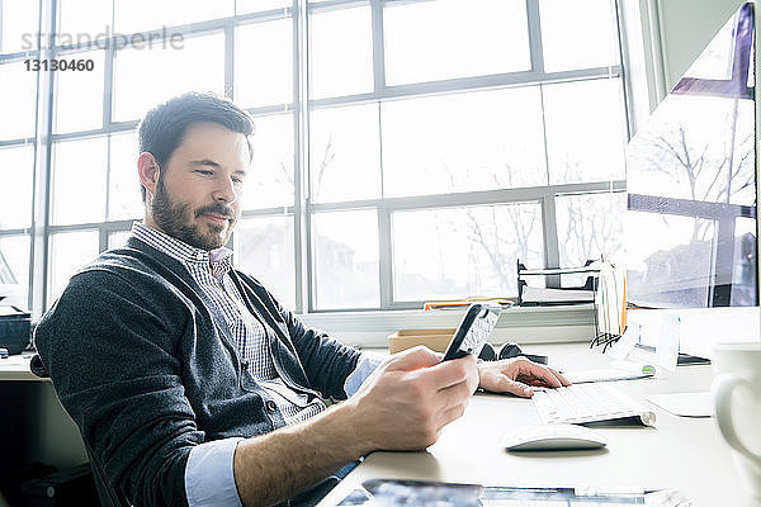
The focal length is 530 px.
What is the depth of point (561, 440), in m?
0.618
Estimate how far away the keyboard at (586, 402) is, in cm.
82.1
